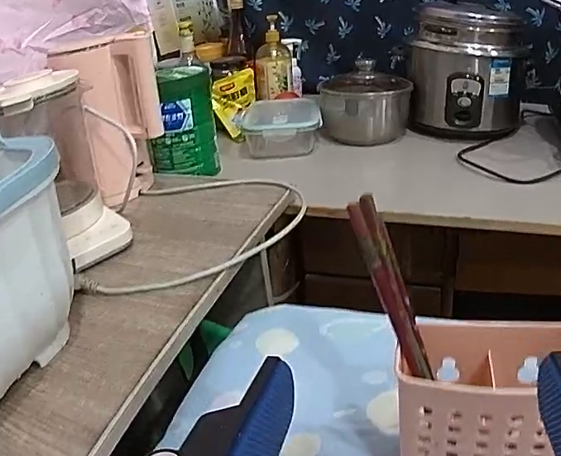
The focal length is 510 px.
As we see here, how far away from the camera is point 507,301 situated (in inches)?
35.90

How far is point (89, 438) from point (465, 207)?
1.884 ft

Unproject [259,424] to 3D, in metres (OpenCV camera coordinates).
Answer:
(-0.006, 0.040, 0.098)

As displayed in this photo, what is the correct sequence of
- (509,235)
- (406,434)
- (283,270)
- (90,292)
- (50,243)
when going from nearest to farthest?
(406,434)
(50,243)
(90,292)
(509,235)
(283,270)

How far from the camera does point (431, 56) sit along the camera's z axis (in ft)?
2.941

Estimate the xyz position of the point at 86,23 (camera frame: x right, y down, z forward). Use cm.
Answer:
(-36.7, -35.3, 81.8)

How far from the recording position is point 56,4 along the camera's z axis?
0.729 meters

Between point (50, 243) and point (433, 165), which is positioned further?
point (433, 165)

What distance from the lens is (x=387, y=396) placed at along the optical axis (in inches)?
17.82

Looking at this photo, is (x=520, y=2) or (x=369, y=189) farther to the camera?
(x=520, y=2)

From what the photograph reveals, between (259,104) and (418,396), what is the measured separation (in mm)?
836

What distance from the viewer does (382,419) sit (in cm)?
42.9

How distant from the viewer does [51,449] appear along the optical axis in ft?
1.171

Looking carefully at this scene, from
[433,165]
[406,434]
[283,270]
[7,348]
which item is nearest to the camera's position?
[406,434]

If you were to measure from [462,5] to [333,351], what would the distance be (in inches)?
29.60

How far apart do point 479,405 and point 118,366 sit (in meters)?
0.318

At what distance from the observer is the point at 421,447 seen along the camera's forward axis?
0.305m

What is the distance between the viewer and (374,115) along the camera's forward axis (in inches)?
36.59

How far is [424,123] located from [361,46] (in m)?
0.372

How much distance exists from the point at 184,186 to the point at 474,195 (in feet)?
1.461

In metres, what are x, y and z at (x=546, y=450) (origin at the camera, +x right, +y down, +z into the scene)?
(0.164, 0.147, 0.273)

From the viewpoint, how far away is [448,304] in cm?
89.8

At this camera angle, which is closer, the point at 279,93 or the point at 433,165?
the point at 433,165
